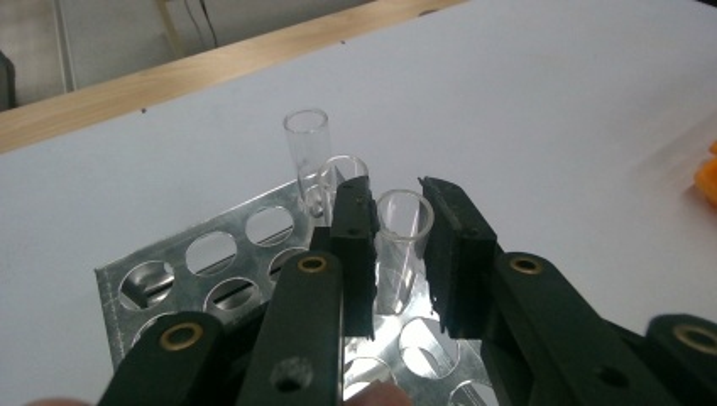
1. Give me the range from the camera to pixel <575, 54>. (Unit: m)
0.359
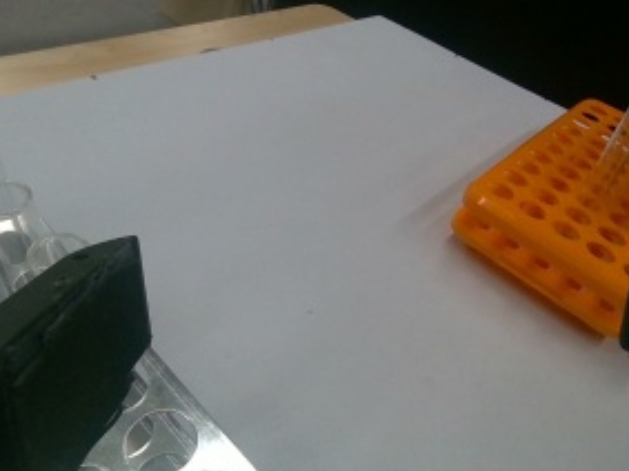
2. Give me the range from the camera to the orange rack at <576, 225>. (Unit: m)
0.283
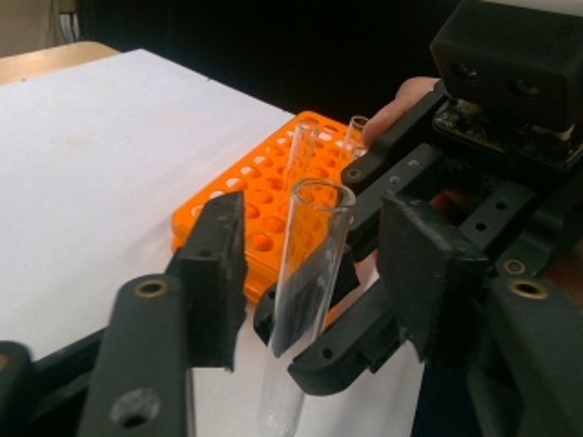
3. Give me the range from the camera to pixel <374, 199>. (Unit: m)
0.137
